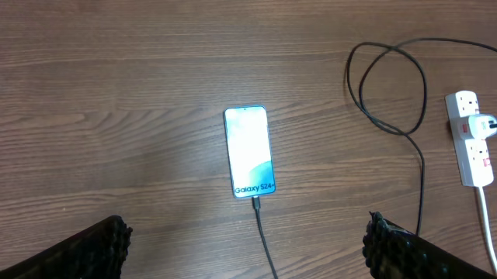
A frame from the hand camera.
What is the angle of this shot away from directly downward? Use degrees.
14
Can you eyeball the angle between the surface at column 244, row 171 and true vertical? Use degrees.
88
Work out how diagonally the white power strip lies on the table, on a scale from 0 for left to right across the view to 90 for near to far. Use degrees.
81
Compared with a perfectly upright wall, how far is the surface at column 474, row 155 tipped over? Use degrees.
87
